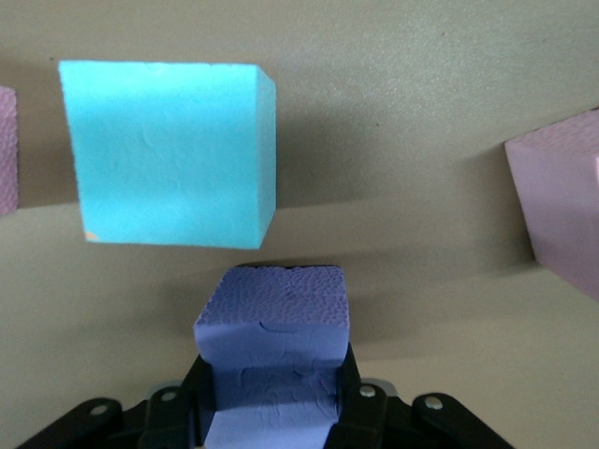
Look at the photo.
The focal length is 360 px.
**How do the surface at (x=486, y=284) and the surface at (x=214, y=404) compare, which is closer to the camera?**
the surface at (x=214, y=404)

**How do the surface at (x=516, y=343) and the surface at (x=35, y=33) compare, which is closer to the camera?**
the surface at (x=35, y=33)

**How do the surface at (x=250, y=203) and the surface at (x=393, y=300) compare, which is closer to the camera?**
the surface at (x=250, y=203)

